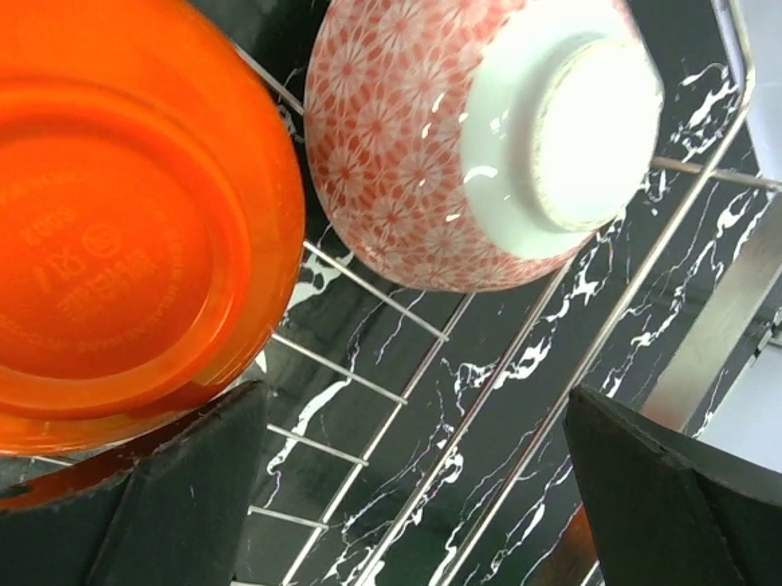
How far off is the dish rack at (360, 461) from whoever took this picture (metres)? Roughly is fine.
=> It's roughly 0.24 m from the lens.
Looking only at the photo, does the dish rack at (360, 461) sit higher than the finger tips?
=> No.
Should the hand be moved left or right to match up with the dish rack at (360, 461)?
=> left
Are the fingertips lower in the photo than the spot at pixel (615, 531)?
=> No.
